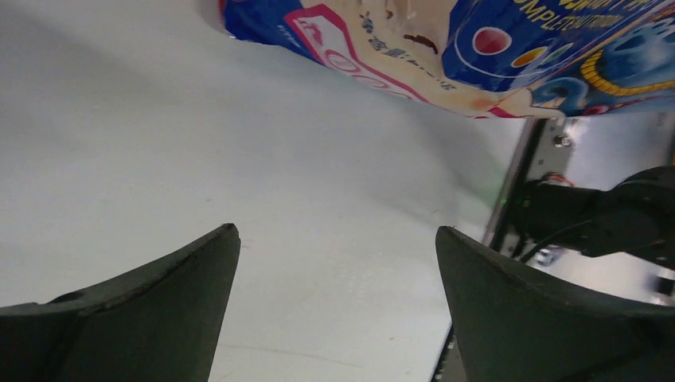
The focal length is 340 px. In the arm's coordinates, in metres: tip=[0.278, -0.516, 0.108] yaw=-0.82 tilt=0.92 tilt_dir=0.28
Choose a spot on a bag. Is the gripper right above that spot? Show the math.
Bag: at (505, 59)
Spot straight below the gripper: (265, 206)
Offset right in the picture ≈ 0.044 m
Offset up in the picture ≈ 0.069 m
Picture right, in the arm's axes = (cos(yaw), sin(yaw)) = (cos(-0.82), sin(-0.82)) = (0.682, -0.731)
Picture up, in the arm's axes = (-sin(yaw), cos(yaw)) = (0.731, 0.682)
Move = offset right × picture right + offset up × picture up = 0.044 × (0.682, -0.731) + 0.069 × (0.731, 0.682) = (0.080, 0.015) m
Target = tip + move = (0.278, -0.516) + (0.080, 0.015) = (0.358, -0.501) m
Length of the move = √(0.080² + 0.015²) = 0.081 m
Lined up (within 0.02 m)? 0.081 ≥ 0.02, so no
